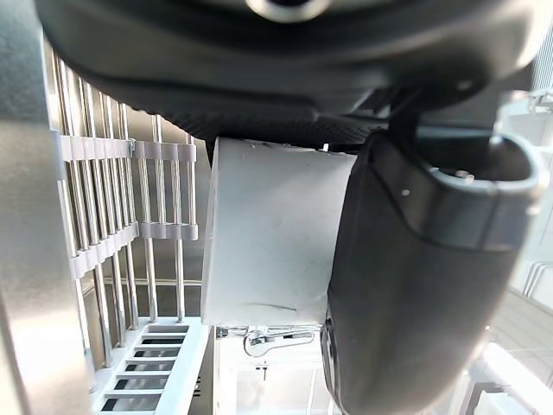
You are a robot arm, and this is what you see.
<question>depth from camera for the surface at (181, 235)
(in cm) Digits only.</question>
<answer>30.9</answer>
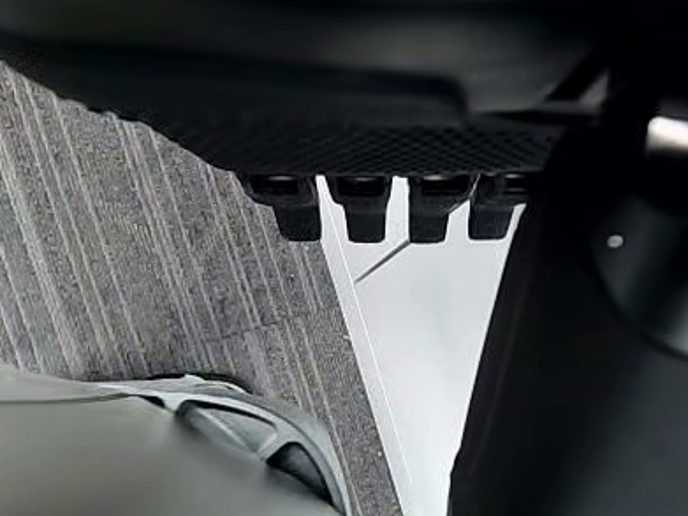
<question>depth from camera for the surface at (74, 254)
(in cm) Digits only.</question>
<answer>56.5</answer>
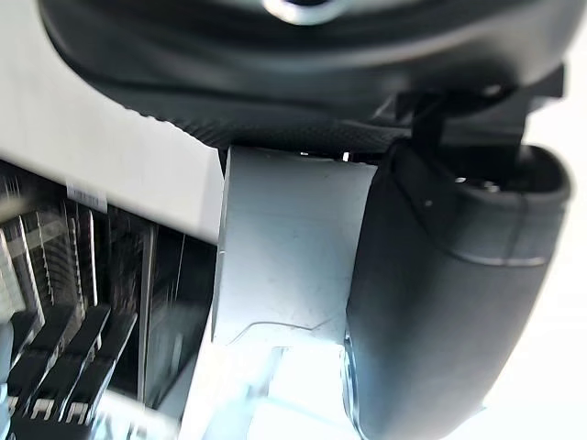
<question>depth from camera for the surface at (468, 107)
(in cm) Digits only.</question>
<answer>4.6</answer>
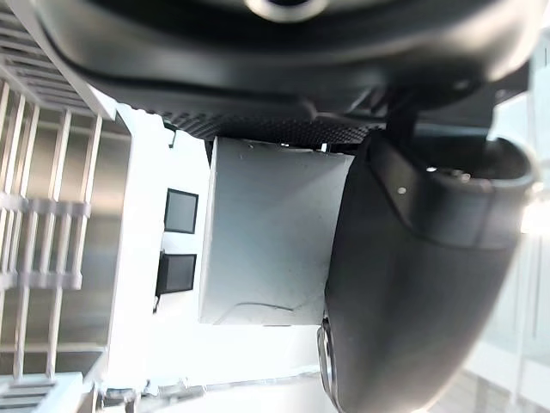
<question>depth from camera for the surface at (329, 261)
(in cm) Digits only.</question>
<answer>7.9</answer>
